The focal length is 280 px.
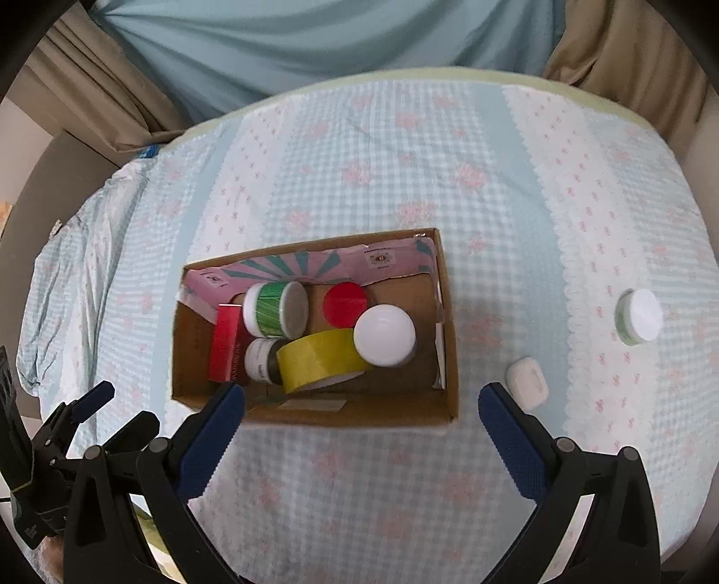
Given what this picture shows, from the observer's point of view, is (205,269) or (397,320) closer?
(397,320)

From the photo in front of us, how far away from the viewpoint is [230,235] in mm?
408

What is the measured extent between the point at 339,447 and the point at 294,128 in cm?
53.9

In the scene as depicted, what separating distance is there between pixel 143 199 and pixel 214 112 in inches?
19.43

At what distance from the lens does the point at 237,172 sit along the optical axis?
447 mm

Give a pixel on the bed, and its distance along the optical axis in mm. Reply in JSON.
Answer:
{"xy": [494, 188], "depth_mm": 316}

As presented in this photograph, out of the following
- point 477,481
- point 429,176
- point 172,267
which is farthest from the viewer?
point 172,267

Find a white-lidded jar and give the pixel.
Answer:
(639,316)

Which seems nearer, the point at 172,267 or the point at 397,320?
the point at 397,320

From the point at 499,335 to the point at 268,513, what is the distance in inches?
14.97

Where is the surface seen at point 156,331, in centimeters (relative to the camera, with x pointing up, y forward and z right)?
(-4.7, 40.8, -37.6)

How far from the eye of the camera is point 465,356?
0.28 metres

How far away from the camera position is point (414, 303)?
12.26 inches

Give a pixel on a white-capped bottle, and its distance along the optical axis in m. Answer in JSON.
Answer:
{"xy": [384, 334], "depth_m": 0.206}

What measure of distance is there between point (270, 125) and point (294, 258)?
401 millimetres

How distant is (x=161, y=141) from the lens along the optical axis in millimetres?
653

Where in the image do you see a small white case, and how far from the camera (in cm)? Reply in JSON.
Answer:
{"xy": [527, 382], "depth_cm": 25.4}

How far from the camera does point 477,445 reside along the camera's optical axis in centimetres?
25.4

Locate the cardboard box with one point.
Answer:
(449,394)

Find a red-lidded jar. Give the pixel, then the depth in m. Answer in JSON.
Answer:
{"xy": [344, 305], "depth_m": 0.305}

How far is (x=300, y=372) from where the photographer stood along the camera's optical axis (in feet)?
0.77

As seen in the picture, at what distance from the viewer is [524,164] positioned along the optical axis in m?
0.31

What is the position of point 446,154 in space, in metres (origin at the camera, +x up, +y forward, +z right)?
(0.224, 0.346, 0.129)
